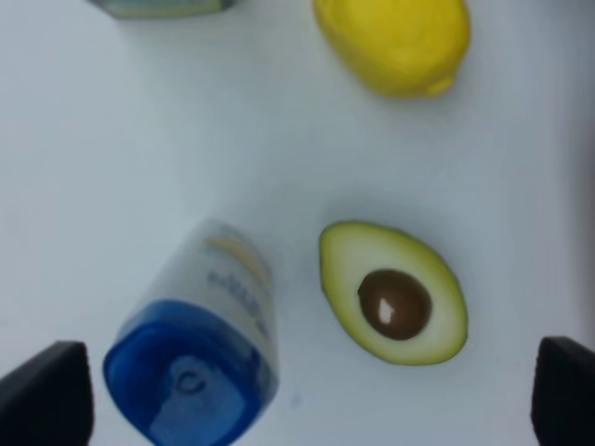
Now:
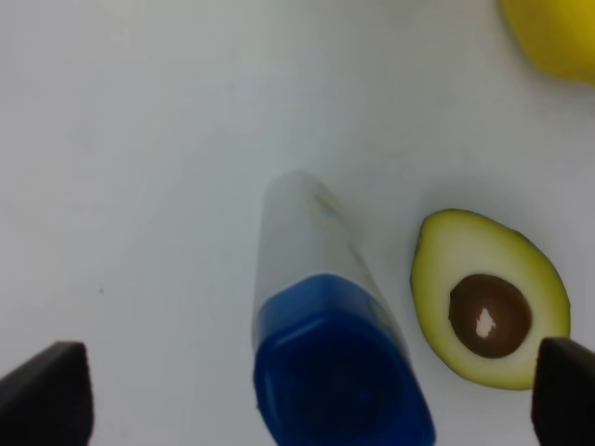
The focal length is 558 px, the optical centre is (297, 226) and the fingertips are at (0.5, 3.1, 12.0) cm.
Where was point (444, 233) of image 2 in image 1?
[338, 242]
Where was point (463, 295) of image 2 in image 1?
[366, 291]
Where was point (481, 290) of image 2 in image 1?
[379, 284]
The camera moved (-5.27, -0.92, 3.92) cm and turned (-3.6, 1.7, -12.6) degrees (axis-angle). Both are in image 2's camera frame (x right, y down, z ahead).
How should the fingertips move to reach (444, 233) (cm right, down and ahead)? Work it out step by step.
Same point in image 1: (338, 242)
Lens distortion: small
Corrected for the turn = (338, 242) rotated by (3.6, -1.7, 12.6) degrees = (321, 214)
Disparity in x = 321 - 444 = -123 px
Pixels from centre = 321 - 297 = 24 px
Depth = (focal length × move right - pixels from centre × move ahead) / disparity = (558 × (-5.27) - 24 × 3.92) / (-123) = (-2940.66 - 94.08) / (-123) = -3034.74 / (-123) = 24.7 cm
Right of the camera = (x - centre x) × depth / focal length = (444 - 297) × 24.7 / 558 = 6.5 cm
Down from the camera = (y - centre y) × depth / focal length = (233 - 226) × 24.7 / 558 = 0.3 cm
Offset = (right, down, depth) - fingertips = (6.5, 0.3, 24.7) - (0.5, 3.1, 12.0) = (6.0, -2.8, 12.7) cm
Between the fingers? no
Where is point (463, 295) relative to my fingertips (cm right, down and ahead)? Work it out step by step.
Same point in image 1: (366, 291)
Lens distortion: small
Corrected for the turn = (366, 291) rotated by (3.6, -1.7, 12.6) degrees = (337, 267)
Disparity in x = 337 - 463 = -126 px
Pixels from centre = 337 - 297 = 40 px
Depth = (focal length × move right - pixels from centre × move ahead) / disparity = (558 × (-5.27) - 40 × 3.92) / (-126) = (-2940.66 - 156.8) / (-126) = -3097.46 / (-126) = 24.6 cm
Right of the camera = (x - centre x) × depth / focal length = (463 - 297) × 24.6 / 558 = 7.3 cm
Down from the camera = (y - centre y) × depth / focal length = (295 - 226) × 24.6 / 558 = 3.0 cm
Offset = (right, down, depth) - fingertips = (7.3, 3.0, 24.6) - (0.5, 3.1, 12.0) = (6.8, -0.1, 12.6) cm
Between the fingers? no
